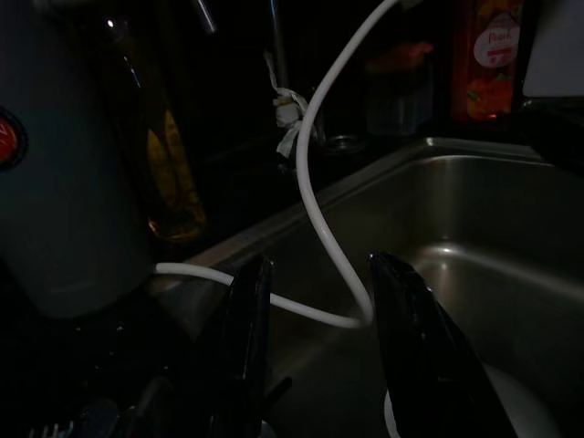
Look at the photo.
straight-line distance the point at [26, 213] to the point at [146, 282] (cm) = 13.2
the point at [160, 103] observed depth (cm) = 36.9
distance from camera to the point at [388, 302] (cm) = 9.3
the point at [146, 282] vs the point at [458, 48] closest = point at [146, 282]
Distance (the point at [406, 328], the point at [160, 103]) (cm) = 35.4
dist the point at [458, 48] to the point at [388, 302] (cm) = 65.6
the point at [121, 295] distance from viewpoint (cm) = 33.6
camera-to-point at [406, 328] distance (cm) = 8.0
